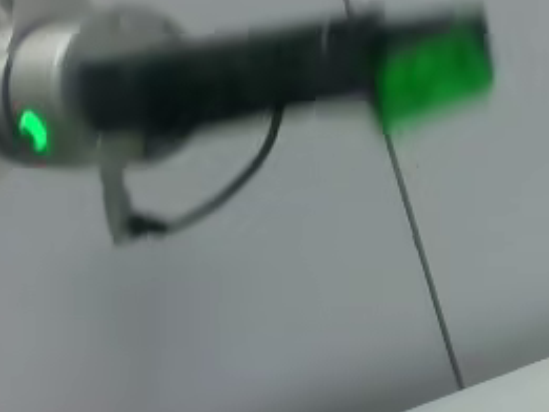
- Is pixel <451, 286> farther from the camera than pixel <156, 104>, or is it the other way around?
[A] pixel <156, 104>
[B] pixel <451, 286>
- B
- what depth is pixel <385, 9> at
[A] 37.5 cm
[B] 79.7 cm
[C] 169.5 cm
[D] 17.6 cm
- B
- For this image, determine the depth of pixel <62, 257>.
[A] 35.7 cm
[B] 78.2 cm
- B
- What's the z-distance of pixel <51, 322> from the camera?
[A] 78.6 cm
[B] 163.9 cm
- A
